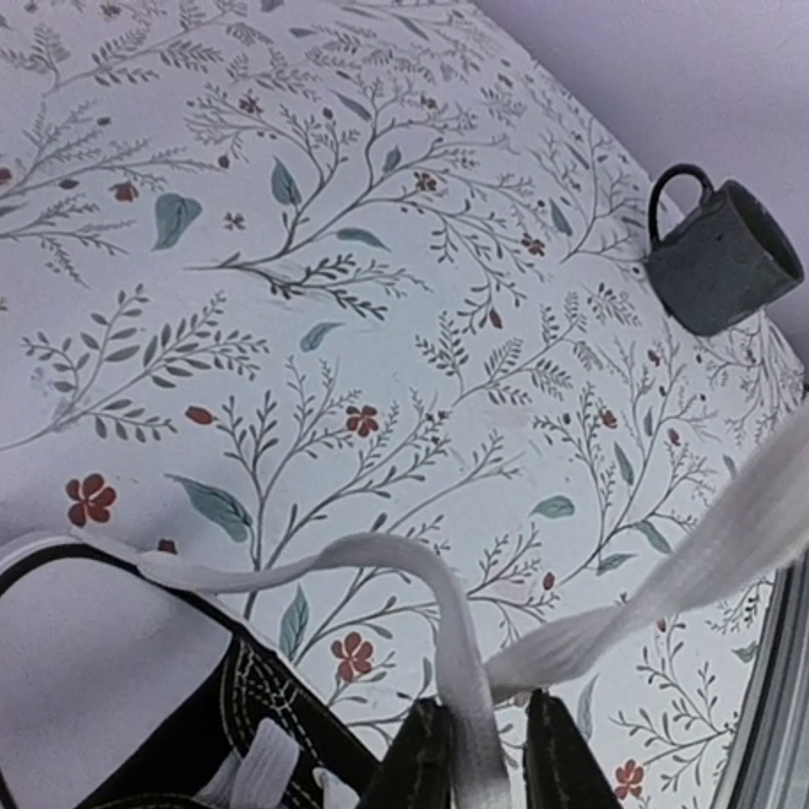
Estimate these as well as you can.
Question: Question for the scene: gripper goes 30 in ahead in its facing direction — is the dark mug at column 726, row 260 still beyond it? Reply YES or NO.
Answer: NO

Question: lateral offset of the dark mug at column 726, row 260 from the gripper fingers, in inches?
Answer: Approximately 6.2 in to the right.

